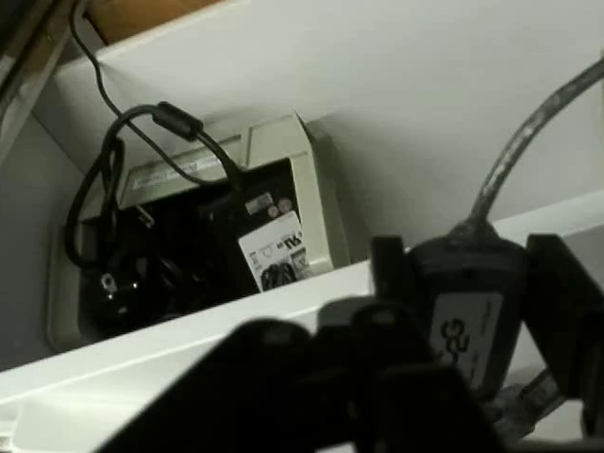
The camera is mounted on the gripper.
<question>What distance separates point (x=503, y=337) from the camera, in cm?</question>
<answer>About 16.2 cm from the camera.</answer>
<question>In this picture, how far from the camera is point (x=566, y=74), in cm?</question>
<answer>Around 55.4 cm.</answer>
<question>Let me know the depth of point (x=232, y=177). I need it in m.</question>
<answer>About 0.545 m from the camera.</answer>
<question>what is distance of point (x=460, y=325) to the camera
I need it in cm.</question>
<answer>Around 16.2 cm.</answer>
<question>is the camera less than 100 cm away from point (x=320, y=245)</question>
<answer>Yes</answer>
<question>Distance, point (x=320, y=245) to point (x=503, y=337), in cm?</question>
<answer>33.6 cm</answer>
